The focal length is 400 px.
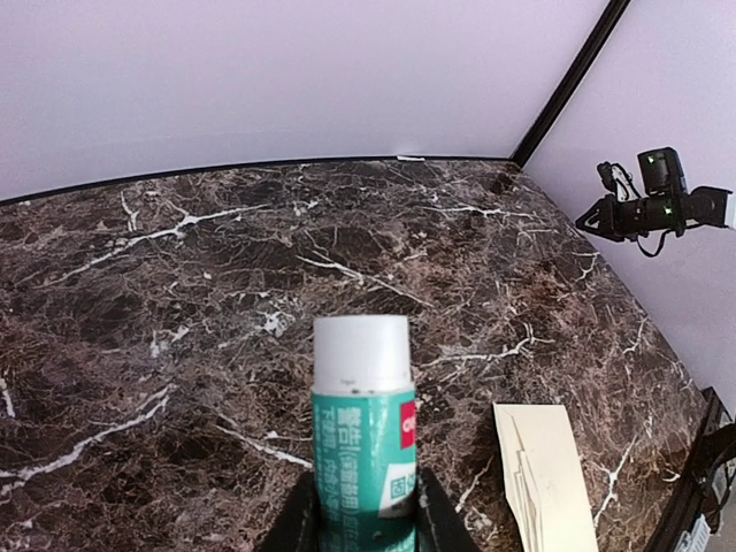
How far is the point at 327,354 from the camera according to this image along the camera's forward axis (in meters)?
0.080

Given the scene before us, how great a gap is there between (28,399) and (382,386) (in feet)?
1.087

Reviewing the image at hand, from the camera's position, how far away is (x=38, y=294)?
0.966 ft

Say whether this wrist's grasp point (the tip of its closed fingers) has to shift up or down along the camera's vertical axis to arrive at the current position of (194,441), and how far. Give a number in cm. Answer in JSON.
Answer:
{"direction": "down", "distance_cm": 7.6}

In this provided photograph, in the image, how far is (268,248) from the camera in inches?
17.08

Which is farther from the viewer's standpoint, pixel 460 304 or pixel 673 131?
pixel 673 131

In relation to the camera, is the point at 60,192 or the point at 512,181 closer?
the point at 60,192

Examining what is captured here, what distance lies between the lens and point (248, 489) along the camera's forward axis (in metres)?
0.269

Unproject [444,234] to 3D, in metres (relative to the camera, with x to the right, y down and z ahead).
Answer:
(0.126, -0.064, 0.567)

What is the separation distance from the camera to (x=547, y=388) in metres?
0.440

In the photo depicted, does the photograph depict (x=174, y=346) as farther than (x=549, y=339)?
No

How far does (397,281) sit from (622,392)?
388 millimetres

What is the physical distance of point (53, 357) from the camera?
0.881ft

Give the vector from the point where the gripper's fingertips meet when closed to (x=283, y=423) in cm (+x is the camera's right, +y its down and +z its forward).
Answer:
(-6.6, 6.9, 22.3)

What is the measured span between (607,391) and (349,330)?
55.6cm

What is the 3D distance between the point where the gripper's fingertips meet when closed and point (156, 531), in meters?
0.237

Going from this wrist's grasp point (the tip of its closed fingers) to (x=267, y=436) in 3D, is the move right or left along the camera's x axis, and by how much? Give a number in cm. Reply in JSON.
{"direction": "left", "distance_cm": 7.7}

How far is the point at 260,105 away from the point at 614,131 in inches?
29.24

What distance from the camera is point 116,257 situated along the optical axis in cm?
35.6

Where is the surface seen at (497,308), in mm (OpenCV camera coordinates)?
(184, 41, 501)

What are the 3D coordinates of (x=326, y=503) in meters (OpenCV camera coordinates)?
(-0.007, 0.048, 0.075)

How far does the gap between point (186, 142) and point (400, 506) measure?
1.660ft

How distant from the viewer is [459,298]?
48.8cm

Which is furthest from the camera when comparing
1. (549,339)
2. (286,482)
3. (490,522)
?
(549,339)

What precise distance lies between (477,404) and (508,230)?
0.355 meters

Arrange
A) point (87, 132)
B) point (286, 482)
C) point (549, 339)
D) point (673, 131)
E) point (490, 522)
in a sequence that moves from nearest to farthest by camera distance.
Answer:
point (286, 482) → point (490, 522) → point (87, 132) → point (549, 339) → point (673, 131)

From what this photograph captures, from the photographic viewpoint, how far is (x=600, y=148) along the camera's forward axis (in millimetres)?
749
